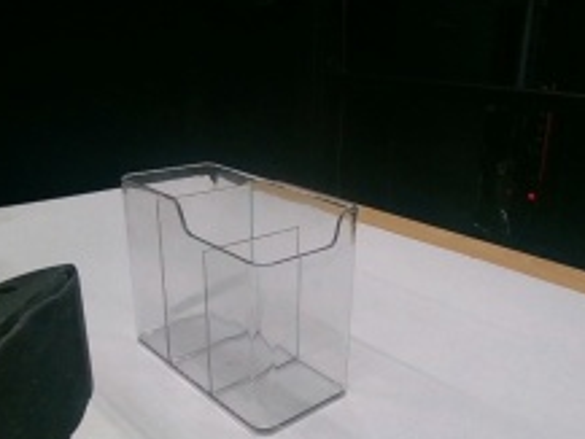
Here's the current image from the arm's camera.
The distance from the surface at (276, 65) to the box seen at (241, 292) is 4.3 feet.
Between the surface at (416, 74) and the surface at (262, 197), the distance is 5.0 feet.
Judging by eye, the box seen at (241, 292) is 0.8 feet from the camera.
Between the surface at (292, 90) and the surface at (262, 197), the one that comes first in depth is the surface at (262, 197).
The surface at (276, 65) lies at roughly 4.9 feet from the camera.
Comparing how far the surface at (233, 141) and the surface at (155, 284) are from the camera, the farther is the surface at (233, 141).
In this image, the depth of the surface at (4, 141) is roughly 3.5 feet.
The surface at (416, 74) appears at a camera distance of 5.7 feet.
